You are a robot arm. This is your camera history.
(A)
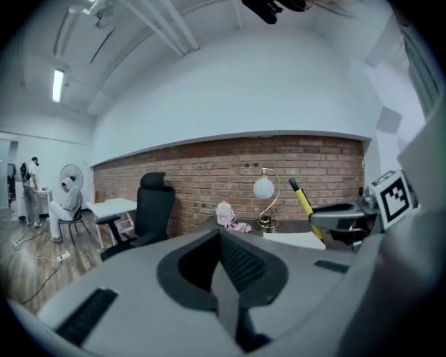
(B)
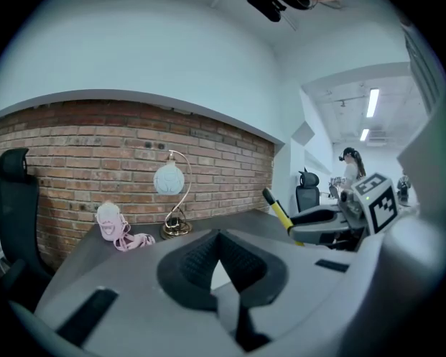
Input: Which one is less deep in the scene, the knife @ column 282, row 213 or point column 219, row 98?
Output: The knife @ column 282, row 213
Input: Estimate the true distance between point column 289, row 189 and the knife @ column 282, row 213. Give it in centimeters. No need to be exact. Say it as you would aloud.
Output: Ninety-six centimetres
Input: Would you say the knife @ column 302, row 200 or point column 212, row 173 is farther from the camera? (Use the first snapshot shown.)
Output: Point column 212, row 173
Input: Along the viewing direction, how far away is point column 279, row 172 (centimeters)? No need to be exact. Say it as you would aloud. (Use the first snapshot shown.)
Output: Seventy-nine centimetres
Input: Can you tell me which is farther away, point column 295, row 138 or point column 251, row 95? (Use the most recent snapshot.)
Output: Point column 295, row 138
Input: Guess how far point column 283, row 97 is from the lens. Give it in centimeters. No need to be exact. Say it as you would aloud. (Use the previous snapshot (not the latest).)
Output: Sixty-four centimetres
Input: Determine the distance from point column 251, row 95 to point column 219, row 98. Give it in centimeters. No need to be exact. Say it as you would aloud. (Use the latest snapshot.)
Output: Thirty-two centimetres
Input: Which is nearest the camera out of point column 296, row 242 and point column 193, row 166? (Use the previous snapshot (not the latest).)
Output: Point column 296, row 242
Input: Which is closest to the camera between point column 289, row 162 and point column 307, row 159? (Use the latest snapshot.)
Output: Point column 289, row 162
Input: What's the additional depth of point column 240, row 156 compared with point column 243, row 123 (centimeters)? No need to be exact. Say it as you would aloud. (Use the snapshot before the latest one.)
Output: Fifteen centimetres
